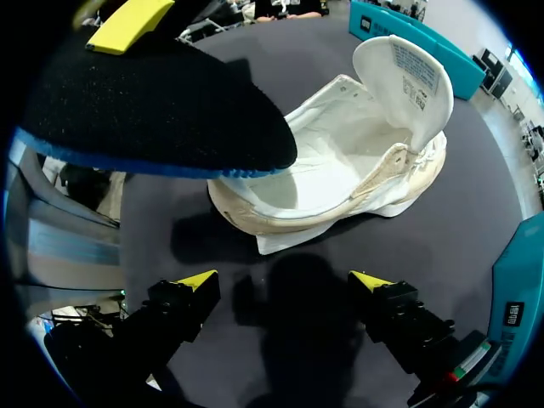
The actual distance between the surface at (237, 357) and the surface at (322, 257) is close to 0.161 m.
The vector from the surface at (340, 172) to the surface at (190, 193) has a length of 0.188 m.
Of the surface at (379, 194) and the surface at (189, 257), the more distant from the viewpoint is the surface at (189, 257).
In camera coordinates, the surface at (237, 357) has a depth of 0.155 m.
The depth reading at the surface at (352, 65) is 0.274 m.
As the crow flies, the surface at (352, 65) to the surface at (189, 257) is 0.461 m.
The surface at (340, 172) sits 0.166 m from the camera.
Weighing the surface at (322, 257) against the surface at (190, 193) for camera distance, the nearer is the surface at (322, 257).
